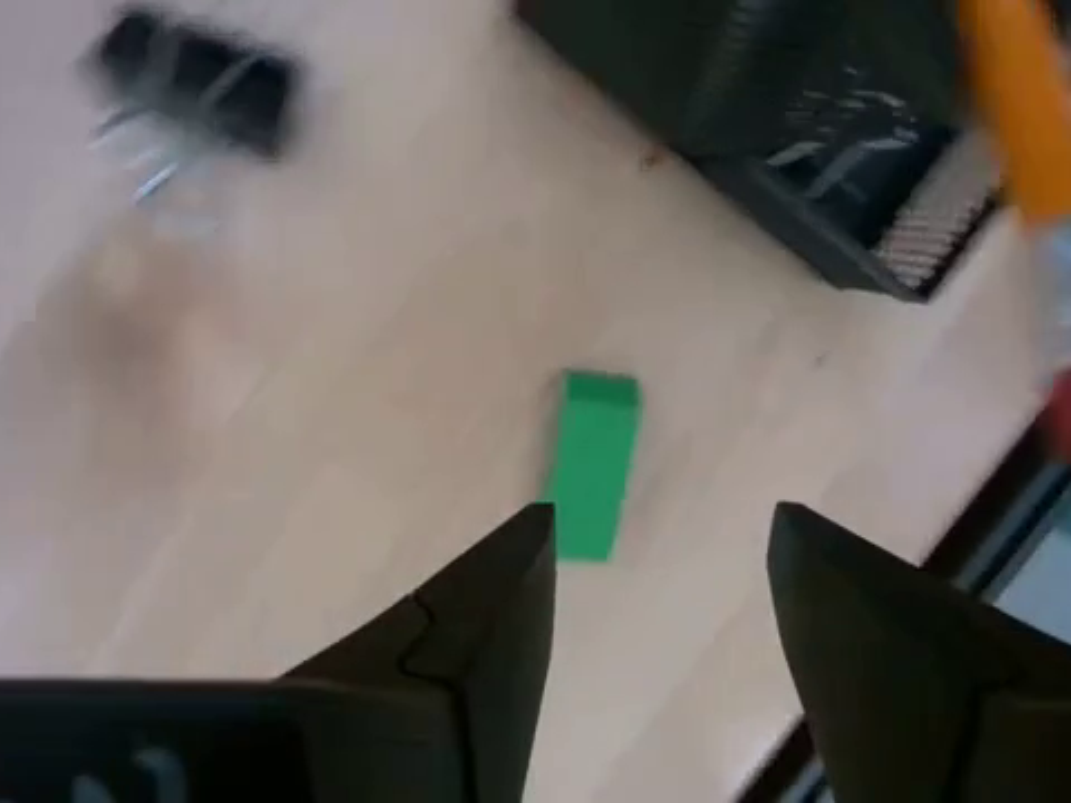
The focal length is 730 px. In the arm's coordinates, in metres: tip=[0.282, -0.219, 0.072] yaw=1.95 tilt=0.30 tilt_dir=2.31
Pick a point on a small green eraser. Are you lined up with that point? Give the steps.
Small green eraser: pixel (592, 460)
Spot straight below the gripper: (534, 412)
Gap right in the picture ≈ 0.014 m
Gap up in the picture ≈ -0.012 m
Picture right, in the arm's axes = (cos(yaw), sin(yaw)) = (cos(1.95), sin(1.95)) = (-0.370, 0.929)
Picture up, in the arm's axes = (-sin(yaw), cos(yaw)) = (-0.929, -0.370)
Move = gap right × picture right + gap up × picture up = 0.014 × (-0.370, 0.929) + (-0.012) × (-0.929, -0.370) = (0.006, 0.017) m
Target = tip + move = (0.282, -0.219) + (0.006, 0.017) = (0.288, -0.202) m
Length of the move = √(0.006² + 0.017²) = 0.018 m
Lined up (within 0.02 m)? 0.018 < 0.02, so yes
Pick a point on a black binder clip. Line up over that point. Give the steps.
Black binder clip: pixel (195, 92)
Spot straight below the gripper: (534, 412)
Gap right in the picture ≈ -0.068 m
Gap up in the picture ≈ 0.072 m
Picture right, in the arm's axes = (cos(yaw), sin(yaw)) = (cos(1.95), sin(1.95)) = (-0.370, 0.929)
Picture up, in the arm's axes = (-sin(yaw), cos(yaw)) = (-0.929, -0.370)
Move = gap right × picture right + gap up × picture up = -0.068 × (-0.370, 0.929) + 0.072 × (-0.929, -0.370) = (-0.042, -0.090) m
Target = tip + move = (0.282, -0.219) + (-0.042, -0.090) = (0.240, -0.309) m
Length of the move = √((-0.042)² + (-0.090)²) = 0.099 m
Lined up already (within 0.02 m)? 0.099 ≥ 0.02, so no
